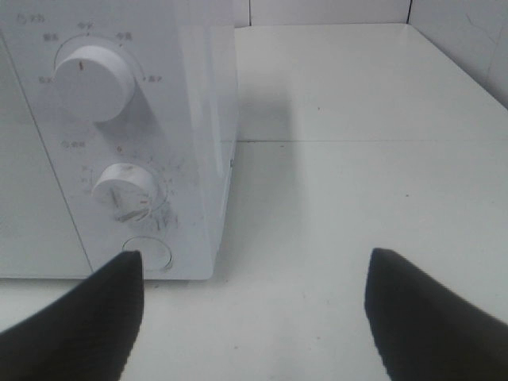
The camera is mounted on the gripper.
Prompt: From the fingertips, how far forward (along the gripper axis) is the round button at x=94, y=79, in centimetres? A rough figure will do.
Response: 11

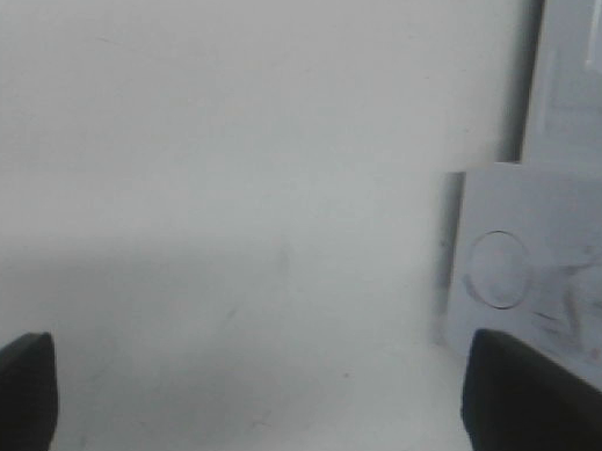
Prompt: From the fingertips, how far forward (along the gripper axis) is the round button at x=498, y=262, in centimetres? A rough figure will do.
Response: 15

